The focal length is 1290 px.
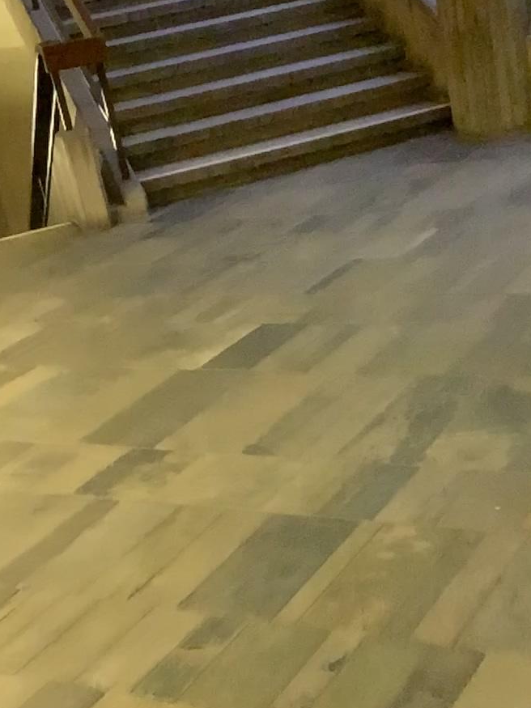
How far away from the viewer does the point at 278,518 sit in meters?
3.24

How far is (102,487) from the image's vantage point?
362 cm

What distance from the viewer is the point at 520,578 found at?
273 cm

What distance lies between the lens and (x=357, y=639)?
2640 mm

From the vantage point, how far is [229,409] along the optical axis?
158 inches

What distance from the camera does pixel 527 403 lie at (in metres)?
3.61

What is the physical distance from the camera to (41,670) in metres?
2.77

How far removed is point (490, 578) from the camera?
109 inches

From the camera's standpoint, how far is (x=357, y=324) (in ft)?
14.9
